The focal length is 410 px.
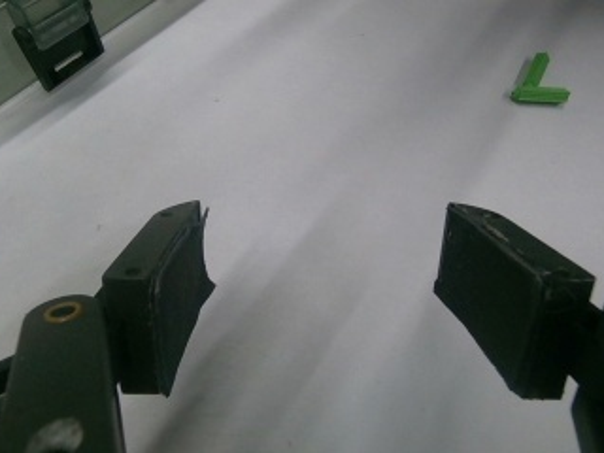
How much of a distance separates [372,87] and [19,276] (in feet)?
0.487

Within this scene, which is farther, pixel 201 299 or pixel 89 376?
pixel 201 299

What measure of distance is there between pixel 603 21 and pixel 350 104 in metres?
0.163

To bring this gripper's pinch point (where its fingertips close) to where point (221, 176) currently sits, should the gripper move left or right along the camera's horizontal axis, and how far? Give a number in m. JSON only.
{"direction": "left", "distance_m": 0.032}

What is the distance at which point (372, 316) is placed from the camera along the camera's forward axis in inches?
5.18

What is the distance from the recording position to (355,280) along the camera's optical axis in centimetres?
13.6

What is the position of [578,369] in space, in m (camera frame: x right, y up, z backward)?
(0.045, -0.023, -0.068)

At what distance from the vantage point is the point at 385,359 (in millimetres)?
126

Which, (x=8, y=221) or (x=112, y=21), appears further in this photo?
(x=112, y=21)

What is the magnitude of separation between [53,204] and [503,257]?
5.08 inches

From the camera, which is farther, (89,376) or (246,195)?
(246,195)

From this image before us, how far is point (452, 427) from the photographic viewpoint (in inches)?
4.77

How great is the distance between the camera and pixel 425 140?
0.168 metres

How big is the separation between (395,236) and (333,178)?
0.031 meters

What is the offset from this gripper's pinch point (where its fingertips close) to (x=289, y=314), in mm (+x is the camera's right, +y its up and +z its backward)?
(-8, -20, -13)

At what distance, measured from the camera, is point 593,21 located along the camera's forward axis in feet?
0.738

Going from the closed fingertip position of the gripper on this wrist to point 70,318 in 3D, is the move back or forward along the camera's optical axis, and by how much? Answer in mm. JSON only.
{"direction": "back", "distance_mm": 51}

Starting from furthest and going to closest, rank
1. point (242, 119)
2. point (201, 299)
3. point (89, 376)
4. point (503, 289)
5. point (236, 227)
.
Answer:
point (242, 119), point (236, 227), point (201, 299), point (503, 289), point (89, 376)

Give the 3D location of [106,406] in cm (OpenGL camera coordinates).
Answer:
(-2.3, -2.1, -4.7)

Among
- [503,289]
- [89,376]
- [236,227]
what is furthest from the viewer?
[236,227]

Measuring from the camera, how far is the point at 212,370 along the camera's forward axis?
4.55 inches

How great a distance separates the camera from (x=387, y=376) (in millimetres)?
124

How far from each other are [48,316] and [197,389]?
0.060m

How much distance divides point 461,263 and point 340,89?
4.30 inches

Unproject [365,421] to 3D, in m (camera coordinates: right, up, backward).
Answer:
(0.018, -0.056, -0.117)

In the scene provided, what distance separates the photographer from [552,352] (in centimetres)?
6.9

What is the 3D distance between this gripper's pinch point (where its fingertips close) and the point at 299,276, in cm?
2.2
